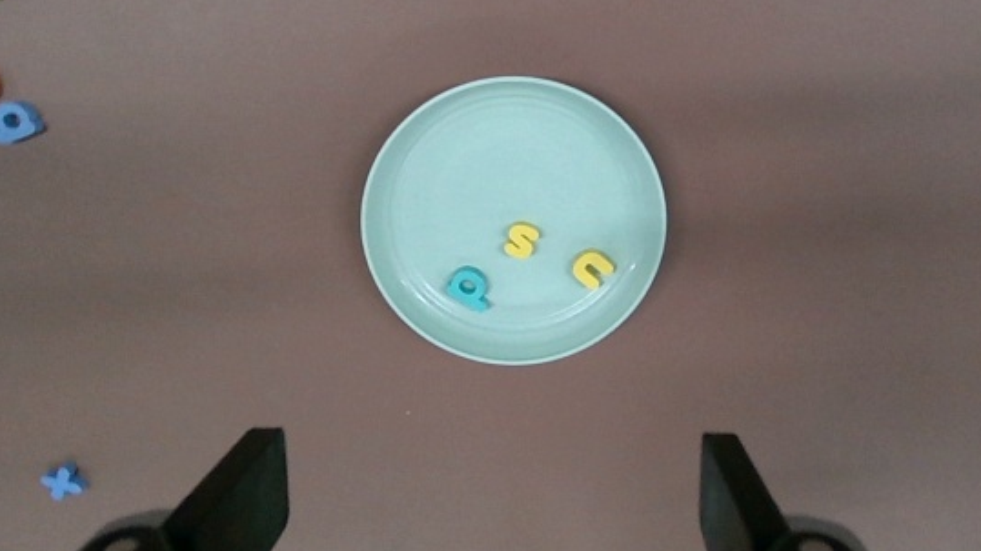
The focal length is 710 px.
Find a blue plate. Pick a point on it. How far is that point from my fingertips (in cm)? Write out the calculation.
Where the fingertips would meet: at (500, 448), depth ≈ 16.4 cm
Blue plate: at (503, 151), depth ≈ 46.6 cm
Forward = object depth − fingertip depth = 46.6 − 16.4 = 30.2 cm
Right of the fingertips ≈ -1.8 cm
Down from the fingertips ≈ -8.6 cm
Straight-line distance = √(forward² + right² + down²) = √(30.2² + (-1.8)² + (-8.6)²) = 31.5 cm
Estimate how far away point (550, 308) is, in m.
0.496
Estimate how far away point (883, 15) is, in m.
0.448
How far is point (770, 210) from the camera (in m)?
0.484
